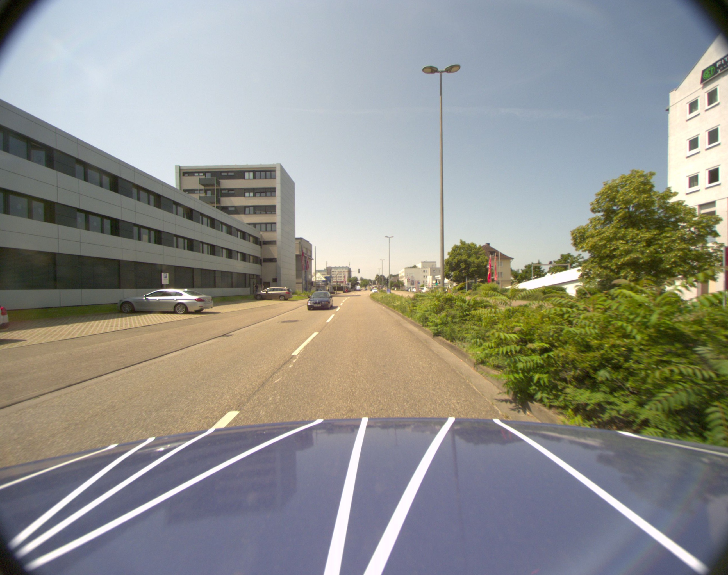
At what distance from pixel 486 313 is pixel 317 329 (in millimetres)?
6458

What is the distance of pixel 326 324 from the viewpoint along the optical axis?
1190 centimetres

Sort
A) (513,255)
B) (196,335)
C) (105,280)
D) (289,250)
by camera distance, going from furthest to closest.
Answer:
(513,255)
(289,250)
(105,280)
(196,335)

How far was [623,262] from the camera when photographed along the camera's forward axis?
16103mm

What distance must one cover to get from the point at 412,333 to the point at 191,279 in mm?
27990

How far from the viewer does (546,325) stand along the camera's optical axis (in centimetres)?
376

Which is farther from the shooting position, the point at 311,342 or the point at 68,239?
the point at 68,239

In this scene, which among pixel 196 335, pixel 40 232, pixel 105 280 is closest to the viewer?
pixel 196 335

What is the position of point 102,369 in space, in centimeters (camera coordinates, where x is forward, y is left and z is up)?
(567, 584, -174)

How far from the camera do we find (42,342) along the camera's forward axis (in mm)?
8031

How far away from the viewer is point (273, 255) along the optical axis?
47479 mm

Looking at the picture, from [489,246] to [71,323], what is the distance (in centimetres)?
7715

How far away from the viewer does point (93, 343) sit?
813 cm

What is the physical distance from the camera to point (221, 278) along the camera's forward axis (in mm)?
32749

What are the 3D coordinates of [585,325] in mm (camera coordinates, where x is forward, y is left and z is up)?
(3188, -2740, -442)

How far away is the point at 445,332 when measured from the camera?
22.3ft

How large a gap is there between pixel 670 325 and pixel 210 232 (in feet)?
119

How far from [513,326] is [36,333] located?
50.7 ft

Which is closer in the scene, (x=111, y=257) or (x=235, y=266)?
(x=111, y=257)

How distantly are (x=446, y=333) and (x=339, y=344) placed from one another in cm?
306

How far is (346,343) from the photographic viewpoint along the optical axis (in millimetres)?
7638

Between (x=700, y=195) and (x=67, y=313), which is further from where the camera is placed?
(x=700, y=195)

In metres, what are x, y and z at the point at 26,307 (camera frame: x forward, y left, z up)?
(14.21, 18.83, -0.97)
